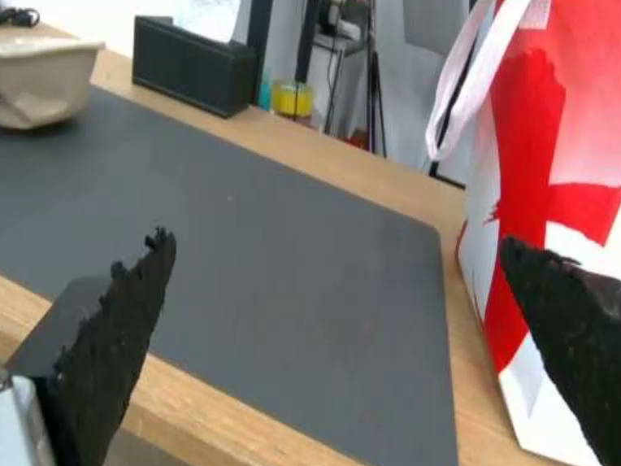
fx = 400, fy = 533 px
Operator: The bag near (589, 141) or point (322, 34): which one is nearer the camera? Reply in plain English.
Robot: The bag near (589, 141) is closer.
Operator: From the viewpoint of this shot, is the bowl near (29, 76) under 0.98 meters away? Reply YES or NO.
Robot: YES
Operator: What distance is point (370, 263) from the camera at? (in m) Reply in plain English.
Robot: That's 0.469 meters.
